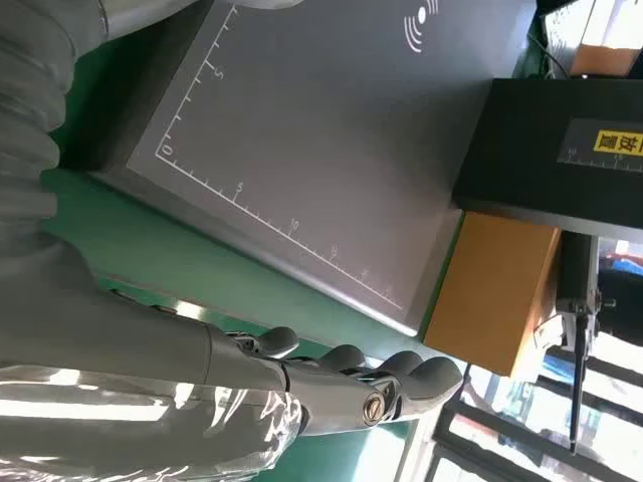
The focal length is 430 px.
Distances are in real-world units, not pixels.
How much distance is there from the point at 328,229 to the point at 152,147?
0.464ft

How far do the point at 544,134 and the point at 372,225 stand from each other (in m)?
0.220

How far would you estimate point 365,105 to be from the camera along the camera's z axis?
309 millimetres

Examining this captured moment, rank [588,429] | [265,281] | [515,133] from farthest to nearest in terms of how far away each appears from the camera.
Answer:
[588,429] > [515,133] > [265,281]

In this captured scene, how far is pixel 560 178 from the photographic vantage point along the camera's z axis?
403mm

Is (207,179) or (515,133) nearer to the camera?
(207,179)

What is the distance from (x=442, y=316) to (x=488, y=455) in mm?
2351

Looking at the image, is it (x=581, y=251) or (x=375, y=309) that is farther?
(x=581, y=251)

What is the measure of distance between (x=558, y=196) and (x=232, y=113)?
12.70 inches

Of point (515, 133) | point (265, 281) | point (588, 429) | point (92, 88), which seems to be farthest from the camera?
point (588, 429)

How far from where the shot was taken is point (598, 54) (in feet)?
3.384

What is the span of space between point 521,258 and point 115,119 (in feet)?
1.592

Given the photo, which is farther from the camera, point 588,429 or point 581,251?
point 588,429

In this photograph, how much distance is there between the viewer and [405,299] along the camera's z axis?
428 mm

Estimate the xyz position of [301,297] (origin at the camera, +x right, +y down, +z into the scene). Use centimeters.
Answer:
(-1.5, 4.6, 35.4)

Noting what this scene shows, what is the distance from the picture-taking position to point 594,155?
39.2 cm

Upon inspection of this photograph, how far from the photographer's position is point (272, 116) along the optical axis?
9.67 inches

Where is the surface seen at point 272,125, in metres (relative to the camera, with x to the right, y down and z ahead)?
(-0.027, -0.065, 0.247)

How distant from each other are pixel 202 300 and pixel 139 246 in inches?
2.36

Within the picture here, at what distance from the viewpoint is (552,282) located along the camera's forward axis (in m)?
0.552

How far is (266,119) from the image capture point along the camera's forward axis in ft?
0.796

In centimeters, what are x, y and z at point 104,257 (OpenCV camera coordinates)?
(-11.0, 0.9, 22.6)

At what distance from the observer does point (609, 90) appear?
15.88 inches
